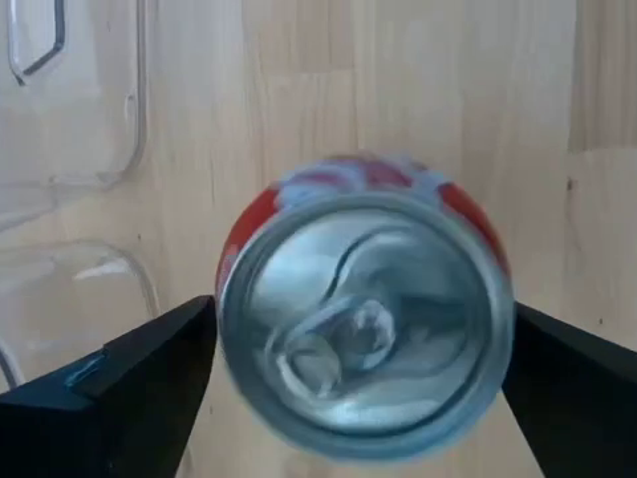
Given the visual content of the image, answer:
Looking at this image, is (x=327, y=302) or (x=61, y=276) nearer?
(x=327, y=302)

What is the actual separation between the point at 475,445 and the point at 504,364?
0.541 feet

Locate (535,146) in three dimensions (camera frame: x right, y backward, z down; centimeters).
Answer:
(9.5, -19.4, -4.1)

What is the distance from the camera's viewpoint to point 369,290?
0.082 meters

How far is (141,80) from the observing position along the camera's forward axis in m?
0.186

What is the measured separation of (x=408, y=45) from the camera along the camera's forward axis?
0.185 meters

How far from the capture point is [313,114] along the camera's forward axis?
0.190 metres

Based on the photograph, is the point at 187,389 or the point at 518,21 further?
the point at 518,21

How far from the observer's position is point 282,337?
8.4 cm

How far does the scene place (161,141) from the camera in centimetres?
19.0

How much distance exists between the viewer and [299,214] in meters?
0.080

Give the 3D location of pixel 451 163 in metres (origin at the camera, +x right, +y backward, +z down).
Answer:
(0.059, -0.195, -0.033)

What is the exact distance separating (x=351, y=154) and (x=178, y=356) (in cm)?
13.3

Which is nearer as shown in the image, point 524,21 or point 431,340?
point 431,340

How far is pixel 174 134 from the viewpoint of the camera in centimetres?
19.0

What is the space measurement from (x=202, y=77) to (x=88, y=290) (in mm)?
114

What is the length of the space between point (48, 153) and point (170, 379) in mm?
161

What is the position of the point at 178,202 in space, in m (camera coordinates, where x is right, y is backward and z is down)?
(-0.065, -0.195, -0.017)

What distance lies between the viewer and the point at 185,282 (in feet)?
0.664

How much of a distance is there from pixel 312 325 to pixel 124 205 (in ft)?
0.482

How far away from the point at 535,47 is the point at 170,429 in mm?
199
